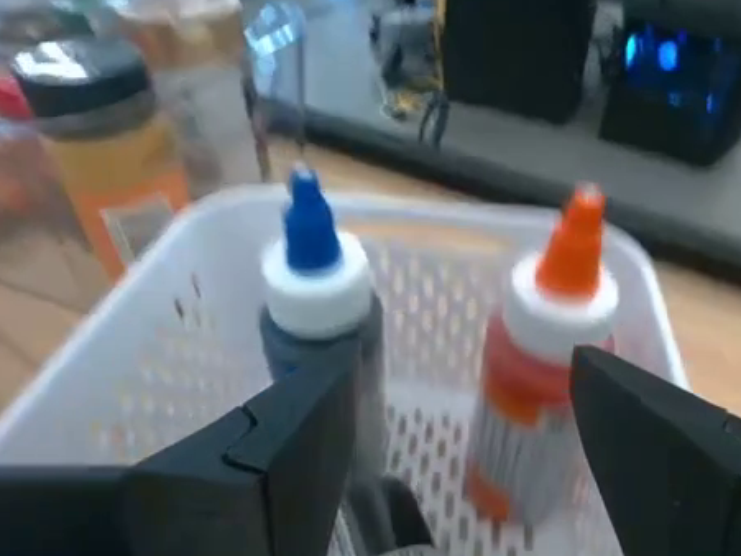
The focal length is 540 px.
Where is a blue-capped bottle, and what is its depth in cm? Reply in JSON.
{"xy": [322, 310], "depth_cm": 13.2}
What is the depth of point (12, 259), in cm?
29.1
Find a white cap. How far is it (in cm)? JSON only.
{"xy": [552, 324], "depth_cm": 12.8}
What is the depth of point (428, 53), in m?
2.632
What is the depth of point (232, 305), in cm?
18.8
